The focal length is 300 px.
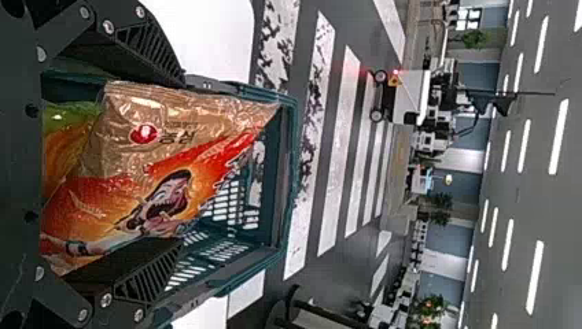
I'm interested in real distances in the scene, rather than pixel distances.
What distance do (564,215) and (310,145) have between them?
4156 mm

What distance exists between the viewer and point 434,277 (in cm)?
1347.7

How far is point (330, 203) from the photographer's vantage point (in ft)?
10.729

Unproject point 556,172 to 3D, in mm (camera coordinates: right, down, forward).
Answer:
(4280, 144, 4755)

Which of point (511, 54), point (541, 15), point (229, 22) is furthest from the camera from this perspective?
point (511, 54)

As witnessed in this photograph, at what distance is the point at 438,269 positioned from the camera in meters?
13.434

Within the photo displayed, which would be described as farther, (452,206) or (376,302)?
(452,206)

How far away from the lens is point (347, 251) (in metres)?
4.243

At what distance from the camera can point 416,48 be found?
259.73 inches

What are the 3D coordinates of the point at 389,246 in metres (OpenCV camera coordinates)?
(2.599, 2.207, 7.879)

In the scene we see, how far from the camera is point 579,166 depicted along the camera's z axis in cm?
399.8

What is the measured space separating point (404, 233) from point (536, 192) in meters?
2.539

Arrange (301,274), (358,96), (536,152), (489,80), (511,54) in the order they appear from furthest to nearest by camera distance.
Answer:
(489,80) → (511,54) → (536,152) → (358,96) → (301,274)

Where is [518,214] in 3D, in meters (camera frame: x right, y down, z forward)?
(5.007, 1.138, 6.504)

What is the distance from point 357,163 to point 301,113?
1.903 meters

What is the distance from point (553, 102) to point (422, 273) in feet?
34.662

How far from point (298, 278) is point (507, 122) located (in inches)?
375.54

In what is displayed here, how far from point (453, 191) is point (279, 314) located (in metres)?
12.990

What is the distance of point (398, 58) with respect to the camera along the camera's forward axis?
556.0cm

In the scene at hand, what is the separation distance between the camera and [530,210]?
225.98 inches

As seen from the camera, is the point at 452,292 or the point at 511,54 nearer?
the point at 511,54

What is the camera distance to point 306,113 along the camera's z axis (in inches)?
96.09

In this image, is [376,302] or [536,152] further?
[376,302]
